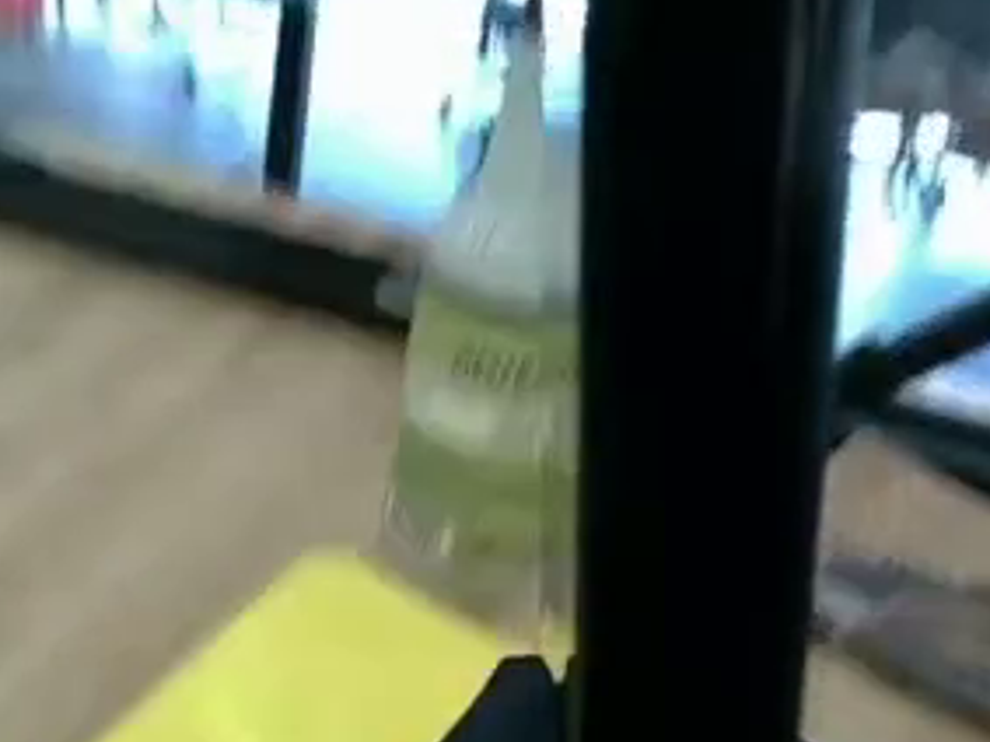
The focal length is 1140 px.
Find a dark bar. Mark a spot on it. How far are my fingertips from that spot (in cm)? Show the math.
Where the fingertips would meet: at (610, 723), depth: about 11.0 cm
Dark bar: at (711, 124), depth: about 5.0 cm
Forward = object depth - fingertip depth = 5.0 - 11.0 = -6.0 cm
Right of the fingertips: about -0.1 cm
Down from the fingertips: about -3.7 cm
Straight-line distance = sqrt(forward^2 + right^2 + down^2) = sqrt((-6.0)^2 + (-0.1)^2 + (-3.7)^2) = 7.0 cm
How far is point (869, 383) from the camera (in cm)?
55.6
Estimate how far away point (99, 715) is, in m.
0.33
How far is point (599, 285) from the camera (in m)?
0.05
